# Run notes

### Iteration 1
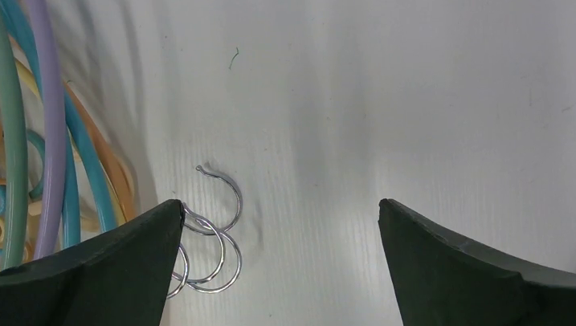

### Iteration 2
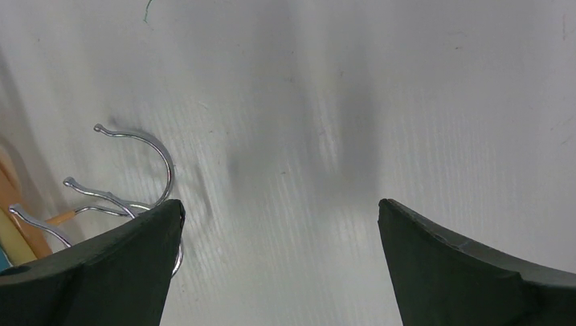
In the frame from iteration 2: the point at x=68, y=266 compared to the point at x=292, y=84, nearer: point at x=68, y=266
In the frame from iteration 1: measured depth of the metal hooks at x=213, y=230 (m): 0.27
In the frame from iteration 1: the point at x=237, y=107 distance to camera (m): 0.26
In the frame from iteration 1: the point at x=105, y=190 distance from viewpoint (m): 0.24
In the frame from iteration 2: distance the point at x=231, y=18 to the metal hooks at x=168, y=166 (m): 0.09
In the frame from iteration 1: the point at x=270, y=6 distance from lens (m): 0.25
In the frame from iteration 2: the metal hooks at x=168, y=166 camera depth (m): 0.19
